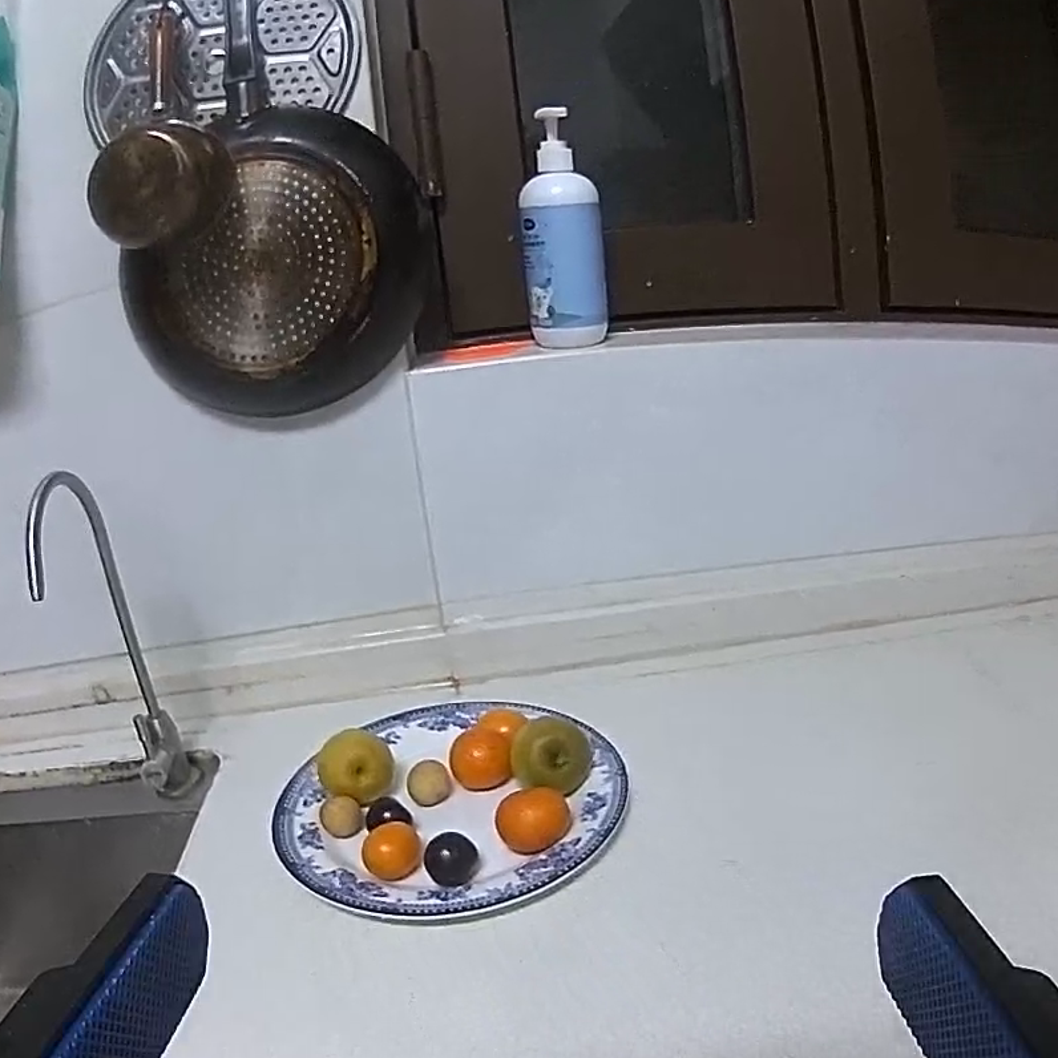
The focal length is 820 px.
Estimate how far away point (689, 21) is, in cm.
52.9
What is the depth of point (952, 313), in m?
0.64
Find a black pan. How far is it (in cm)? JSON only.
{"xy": [267, 313], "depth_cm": 49.7}
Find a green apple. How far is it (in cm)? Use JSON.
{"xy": [548, 751], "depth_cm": 48.5}
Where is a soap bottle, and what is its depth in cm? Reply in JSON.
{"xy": [562, 217], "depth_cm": 53.1}
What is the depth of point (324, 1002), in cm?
36.5
